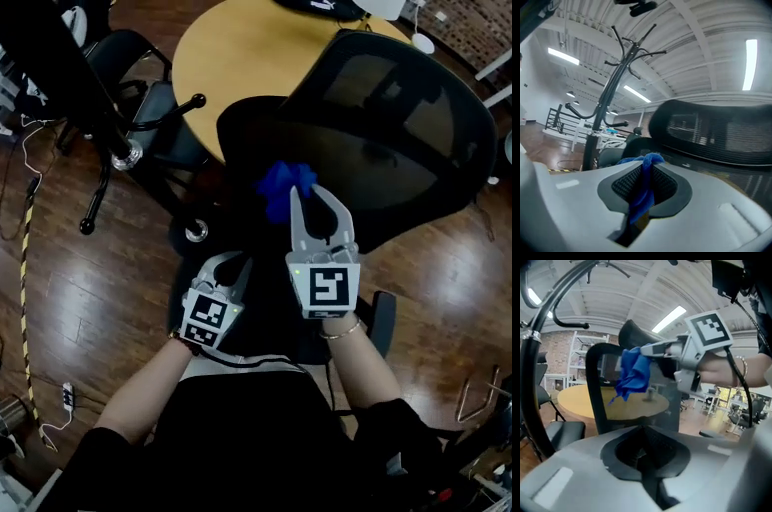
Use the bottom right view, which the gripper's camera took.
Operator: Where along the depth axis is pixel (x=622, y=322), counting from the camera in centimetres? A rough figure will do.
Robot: 183cm
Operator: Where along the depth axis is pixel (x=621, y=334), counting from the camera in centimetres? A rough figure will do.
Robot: 21cm
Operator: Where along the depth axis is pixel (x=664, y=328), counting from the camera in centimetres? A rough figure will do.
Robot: 242cm
